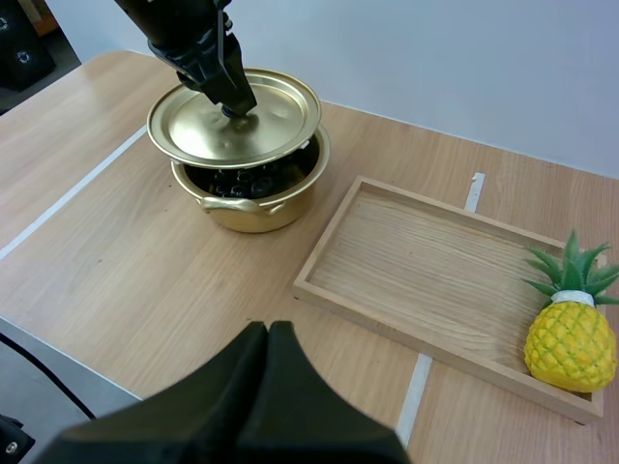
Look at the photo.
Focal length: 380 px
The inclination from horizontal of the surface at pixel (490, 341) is 1°.
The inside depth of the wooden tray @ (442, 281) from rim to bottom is 1.6 cm.
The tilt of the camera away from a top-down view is 37°.
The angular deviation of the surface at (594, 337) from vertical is 88°.
